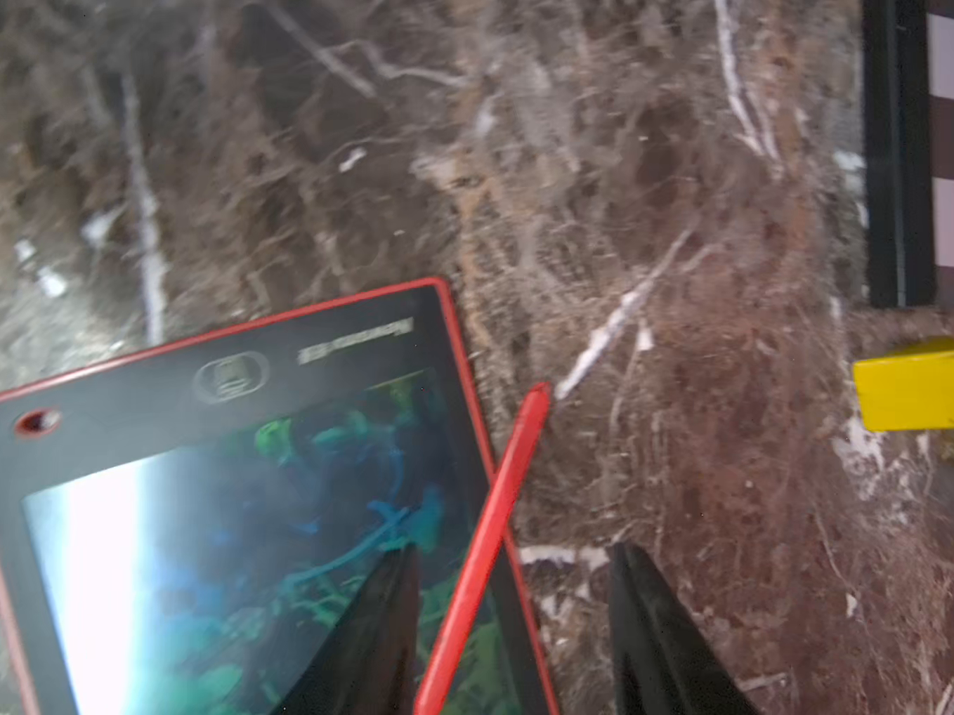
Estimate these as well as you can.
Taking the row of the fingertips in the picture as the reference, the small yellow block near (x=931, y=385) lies above it.
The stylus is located 76 millimetres from the end effector's fingertips.
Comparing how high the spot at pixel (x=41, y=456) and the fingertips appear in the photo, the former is higher.
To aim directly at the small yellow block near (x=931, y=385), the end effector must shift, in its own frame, down.
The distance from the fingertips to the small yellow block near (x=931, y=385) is 204 millimetres.
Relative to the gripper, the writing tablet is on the left.
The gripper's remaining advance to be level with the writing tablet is 44 millimetres.
